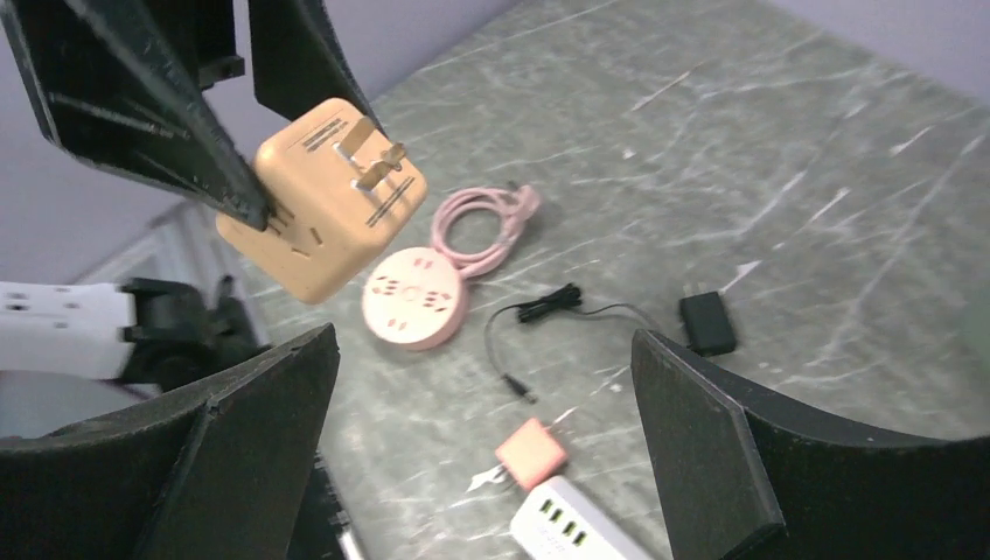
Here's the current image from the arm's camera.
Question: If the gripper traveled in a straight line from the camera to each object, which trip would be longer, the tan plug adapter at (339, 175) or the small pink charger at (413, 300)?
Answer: the small pink charger

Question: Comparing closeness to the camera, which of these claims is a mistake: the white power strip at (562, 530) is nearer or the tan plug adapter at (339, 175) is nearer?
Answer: the white power strip is nearer

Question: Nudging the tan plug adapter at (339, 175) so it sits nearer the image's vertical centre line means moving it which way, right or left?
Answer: right

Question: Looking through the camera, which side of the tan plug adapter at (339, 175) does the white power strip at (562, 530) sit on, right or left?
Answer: right

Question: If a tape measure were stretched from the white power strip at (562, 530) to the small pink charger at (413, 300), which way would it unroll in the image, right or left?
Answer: left

